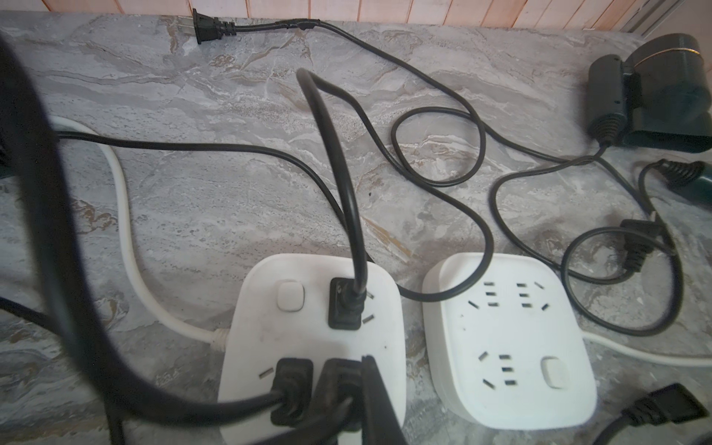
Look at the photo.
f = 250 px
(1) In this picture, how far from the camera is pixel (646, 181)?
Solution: I'd estimate 11.2 in.
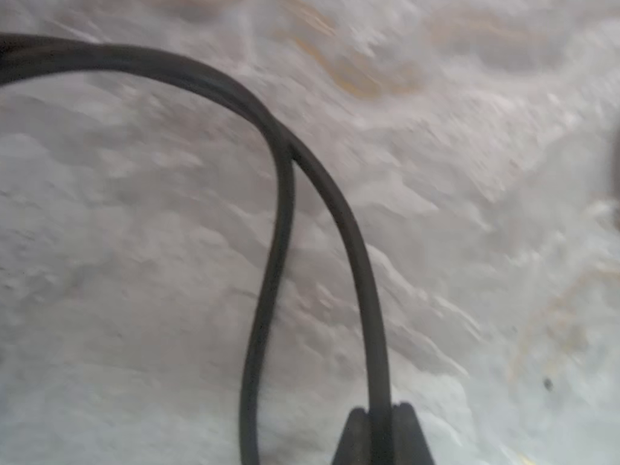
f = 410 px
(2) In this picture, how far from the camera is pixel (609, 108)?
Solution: I'd estimate 4.5 in.
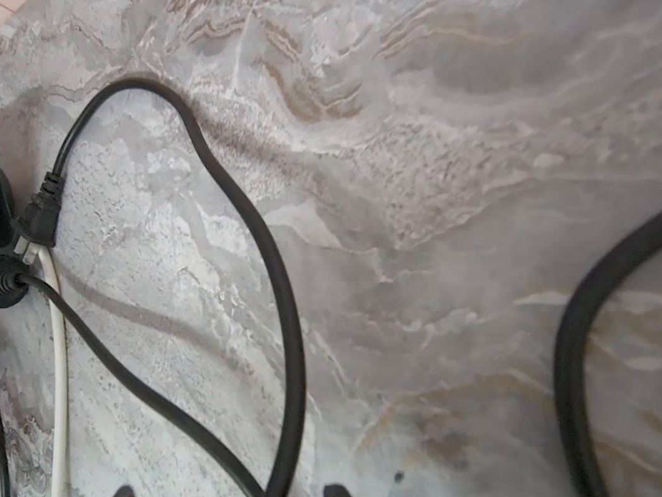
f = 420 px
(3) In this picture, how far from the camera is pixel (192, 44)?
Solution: I'd estimate 7.2 in.
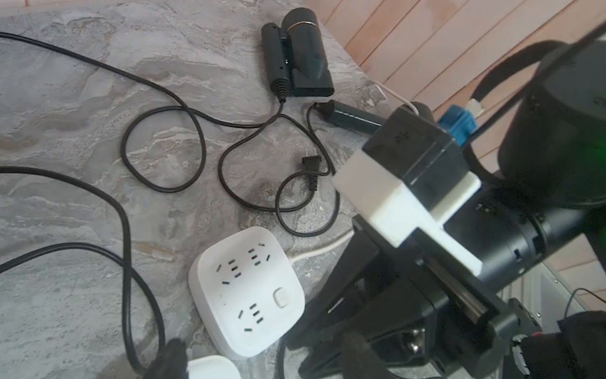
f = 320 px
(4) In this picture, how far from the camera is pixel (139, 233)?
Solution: I'd estimate 11.2 in.
